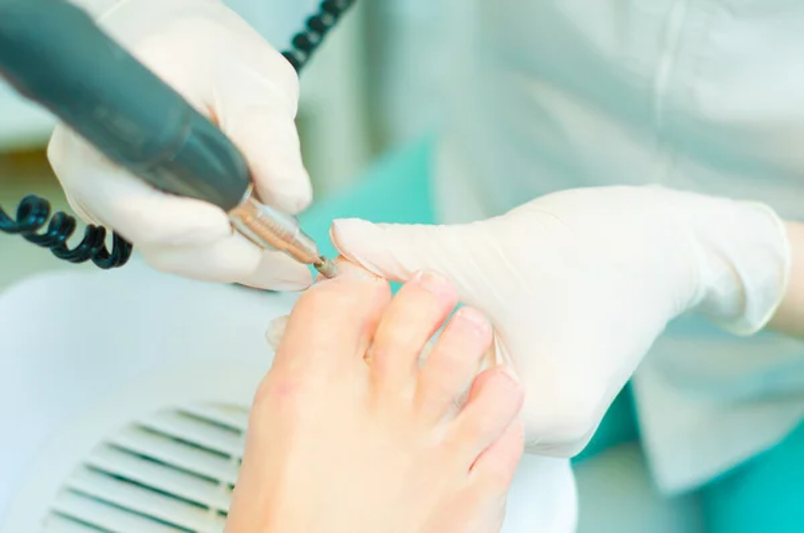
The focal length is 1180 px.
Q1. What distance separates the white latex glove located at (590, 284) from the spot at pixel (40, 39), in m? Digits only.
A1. 0.24

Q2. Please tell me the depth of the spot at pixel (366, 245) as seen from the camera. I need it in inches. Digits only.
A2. 19

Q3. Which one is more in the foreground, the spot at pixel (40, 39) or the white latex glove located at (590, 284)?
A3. spot at pixel (40, 39)

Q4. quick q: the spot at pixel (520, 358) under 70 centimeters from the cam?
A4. Yes.

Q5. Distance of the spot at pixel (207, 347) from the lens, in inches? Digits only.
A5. 21

